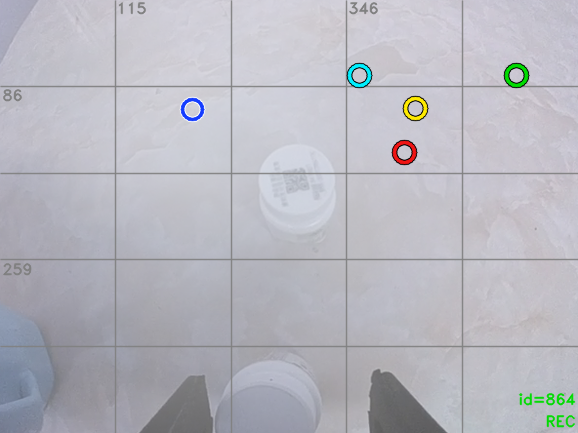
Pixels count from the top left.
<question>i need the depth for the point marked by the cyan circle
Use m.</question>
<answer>0.184m.</answer>
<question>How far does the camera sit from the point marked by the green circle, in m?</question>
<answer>0.182m.</answer>
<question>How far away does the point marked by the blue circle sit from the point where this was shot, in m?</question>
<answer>0.184m.</answer>
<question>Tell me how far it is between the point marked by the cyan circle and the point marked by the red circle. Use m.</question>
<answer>0.054m.</answer>
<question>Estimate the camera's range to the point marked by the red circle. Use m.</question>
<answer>0.169m.</answer>
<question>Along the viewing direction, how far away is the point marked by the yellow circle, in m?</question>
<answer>0.176m.</answer>
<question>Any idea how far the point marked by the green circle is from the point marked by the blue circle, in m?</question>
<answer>0.208m.</answer>
